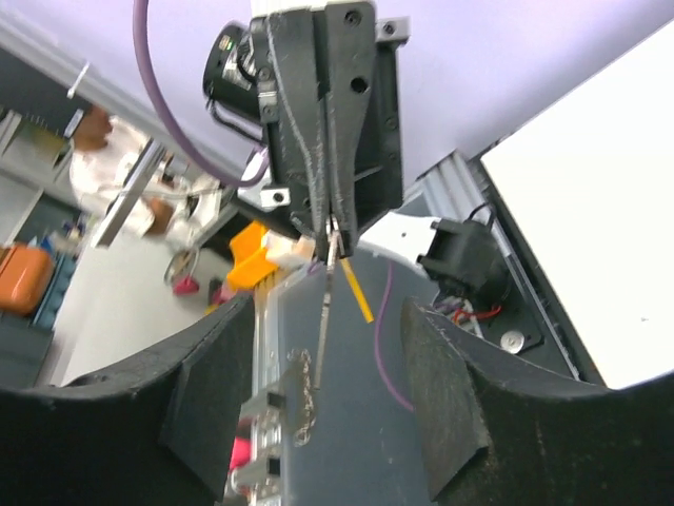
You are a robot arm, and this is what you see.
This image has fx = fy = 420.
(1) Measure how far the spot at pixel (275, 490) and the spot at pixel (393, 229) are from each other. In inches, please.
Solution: Estimated: 19.9 in.
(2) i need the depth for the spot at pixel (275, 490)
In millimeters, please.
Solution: It's roughly 707 mm from the lens.
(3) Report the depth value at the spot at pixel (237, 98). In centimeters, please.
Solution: Approximately 28.7 cm.
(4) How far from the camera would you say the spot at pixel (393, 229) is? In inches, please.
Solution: I'd estimate 20.8 in.
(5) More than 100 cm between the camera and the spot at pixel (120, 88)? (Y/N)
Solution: N
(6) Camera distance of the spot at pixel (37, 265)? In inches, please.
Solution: The spot at pixel (37, 265) sits about 82.0 in away.
